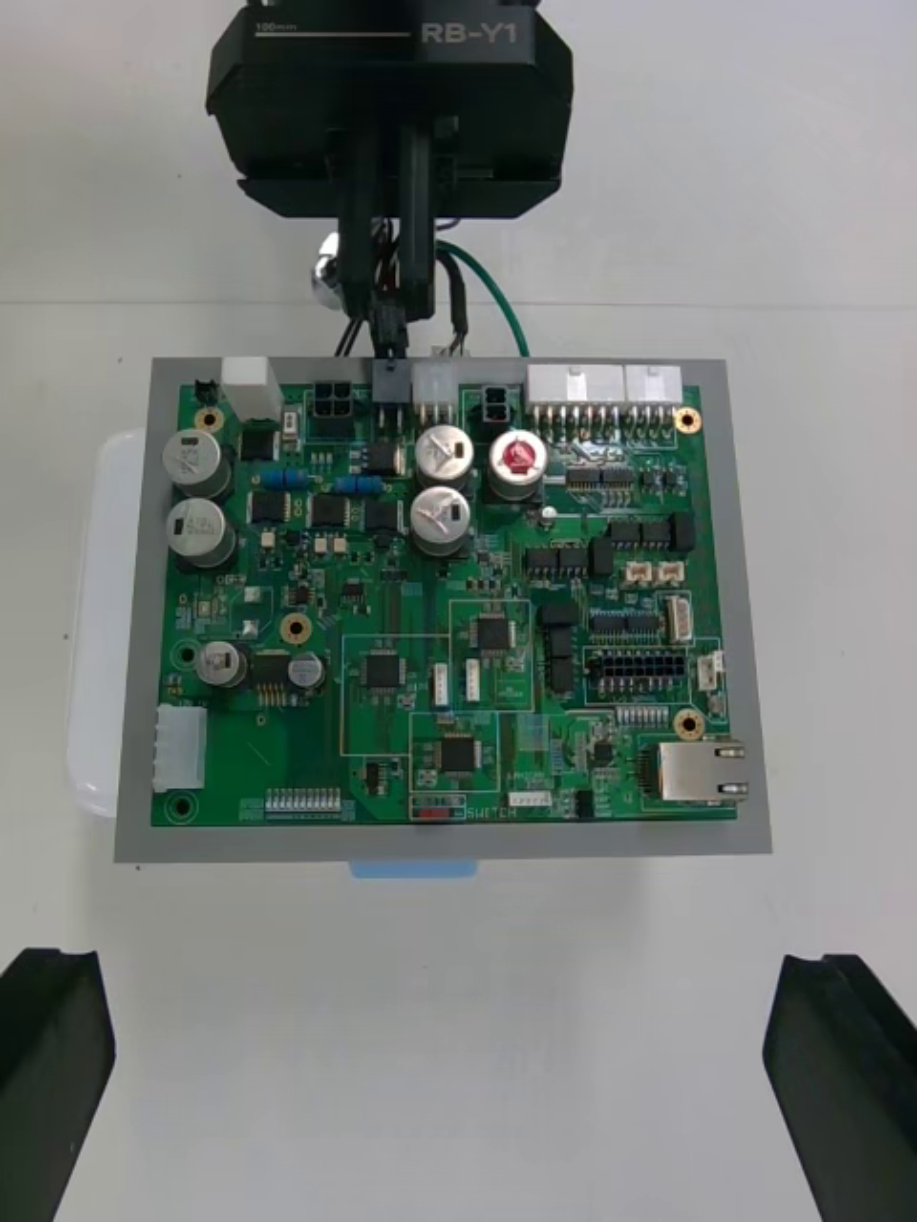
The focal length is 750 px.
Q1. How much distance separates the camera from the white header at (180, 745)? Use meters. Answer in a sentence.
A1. The depth of the white header at (180, 745) is 0.211 meters.

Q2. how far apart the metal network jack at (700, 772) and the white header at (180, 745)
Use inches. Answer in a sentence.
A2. From the metal network jack at (700, 772) to the white header at (180, 745) it is 5.7 inches.

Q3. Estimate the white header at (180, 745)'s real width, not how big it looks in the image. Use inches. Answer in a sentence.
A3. The estimated width of the white header at (180, 745) is 0.5 inches.

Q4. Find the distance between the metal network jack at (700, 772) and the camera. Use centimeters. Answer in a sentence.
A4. The metal network jack at (700, 772) sits 20.5 centimeters from the camera.

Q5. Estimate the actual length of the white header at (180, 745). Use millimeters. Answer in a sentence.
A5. At full length, the white header at (180, 745) measures close to 23 millimeters.

